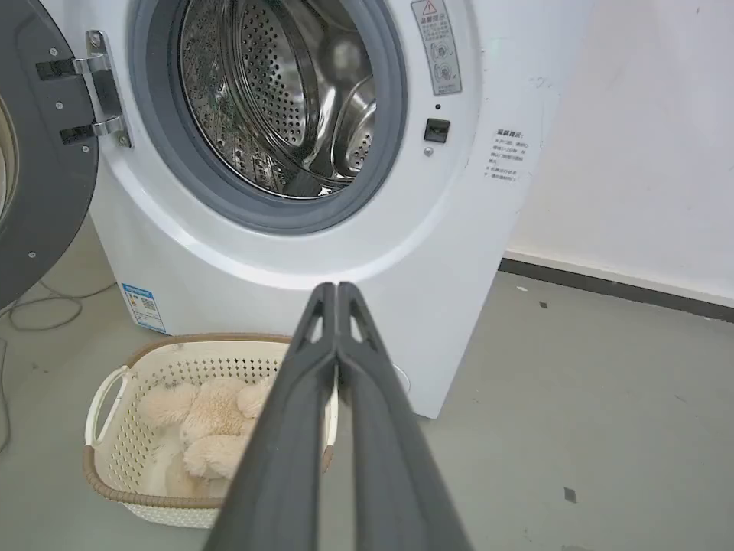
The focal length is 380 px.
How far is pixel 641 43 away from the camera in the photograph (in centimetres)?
69.7

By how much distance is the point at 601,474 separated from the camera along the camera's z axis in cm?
62.7

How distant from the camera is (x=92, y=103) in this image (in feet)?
1.379

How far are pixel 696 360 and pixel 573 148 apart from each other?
522mm

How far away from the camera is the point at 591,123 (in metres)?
0.789

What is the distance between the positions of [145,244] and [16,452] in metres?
0.391

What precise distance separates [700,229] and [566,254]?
0.260 metres

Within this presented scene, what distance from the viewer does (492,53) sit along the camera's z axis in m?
0.317

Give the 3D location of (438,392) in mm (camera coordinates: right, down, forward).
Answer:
(107, 178, 589)

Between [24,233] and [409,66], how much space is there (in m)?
0.483

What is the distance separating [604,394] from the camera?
2.473 feet

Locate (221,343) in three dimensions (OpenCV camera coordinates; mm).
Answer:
(-227, 106, 565)

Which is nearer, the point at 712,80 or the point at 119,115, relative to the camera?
the point at 119,115

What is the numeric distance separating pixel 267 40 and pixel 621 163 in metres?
0.764

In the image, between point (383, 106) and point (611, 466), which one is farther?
point (611, 466)

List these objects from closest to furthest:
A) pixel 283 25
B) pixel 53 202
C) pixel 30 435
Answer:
1. pixel 53 202
2. pixel 30 435
3. pixel 283 25

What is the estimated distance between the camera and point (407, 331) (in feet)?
1.736

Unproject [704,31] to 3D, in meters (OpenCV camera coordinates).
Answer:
(0.583, -0.421, 0.666)

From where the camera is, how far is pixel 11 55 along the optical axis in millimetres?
334

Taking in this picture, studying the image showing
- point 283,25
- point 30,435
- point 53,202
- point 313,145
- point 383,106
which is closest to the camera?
point 383,106

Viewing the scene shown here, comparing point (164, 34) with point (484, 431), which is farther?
point (484, 431)

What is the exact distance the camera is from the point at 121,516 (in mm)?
483

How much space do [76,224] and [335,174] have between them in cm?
51.8
